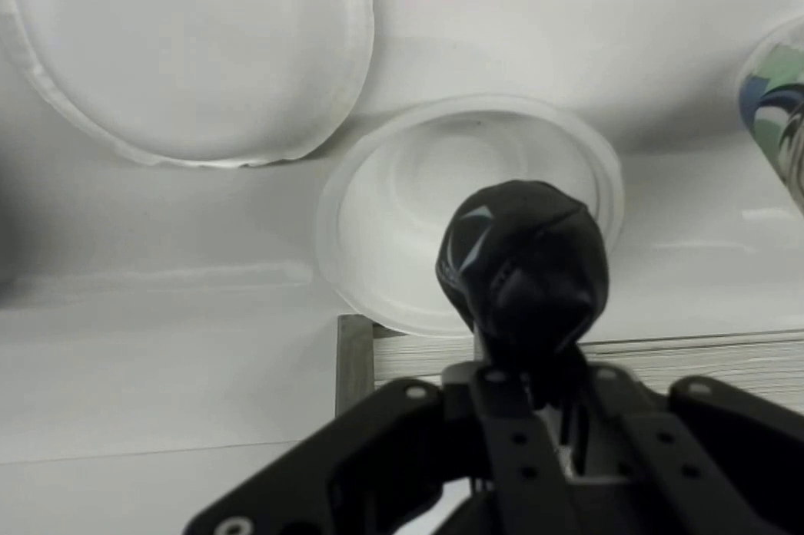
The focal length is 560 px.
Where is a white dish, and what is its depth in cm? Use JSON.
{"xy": [214, 83], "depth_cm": 23.6}
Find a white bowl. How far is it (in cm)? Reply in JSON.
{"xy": [470, 143], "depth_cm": 29.0}
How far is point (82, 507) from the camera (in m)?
0.47
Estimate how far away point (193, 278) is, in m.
0.35
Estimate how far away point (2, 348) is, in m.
0.38
